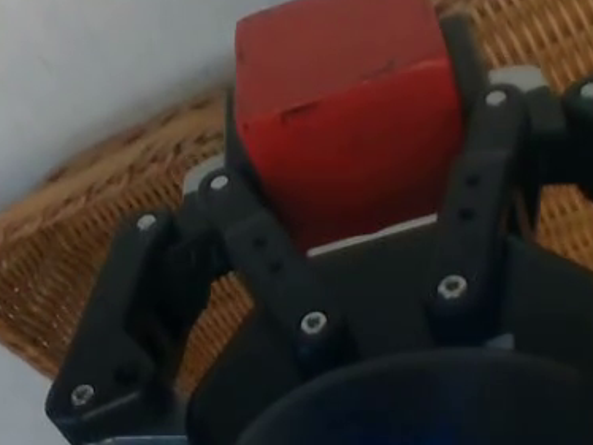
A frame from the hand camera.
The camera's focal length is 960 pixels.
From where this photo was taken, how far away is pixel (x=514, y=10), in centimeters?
40.5 centimeters.

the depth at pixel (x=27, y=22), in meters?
0.415 meters.

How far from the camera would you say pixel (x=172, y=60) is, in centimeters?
43.1 centimeters.

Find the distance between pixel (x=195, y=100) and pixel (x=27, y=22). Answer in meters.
0.081 meters.

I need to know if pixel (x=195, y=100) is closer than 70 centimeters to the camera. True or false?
True.

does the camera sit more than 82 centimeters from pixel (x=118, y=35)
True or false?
False.

